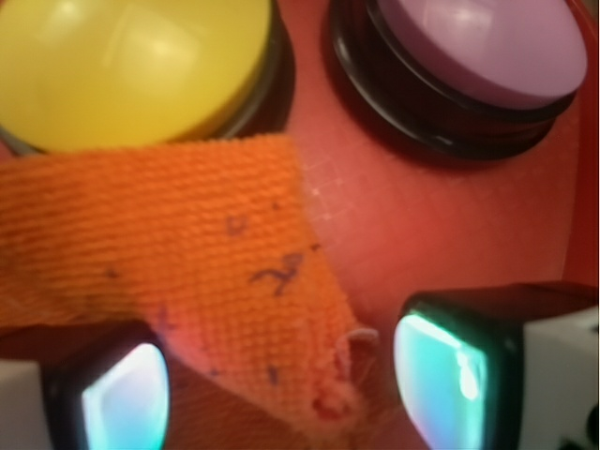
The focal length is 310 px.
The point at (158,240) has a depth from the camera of 6.7cm.
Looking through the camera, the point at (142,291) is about 6.8cm away.
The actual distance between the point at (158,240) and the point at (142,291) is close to 1.2cm.
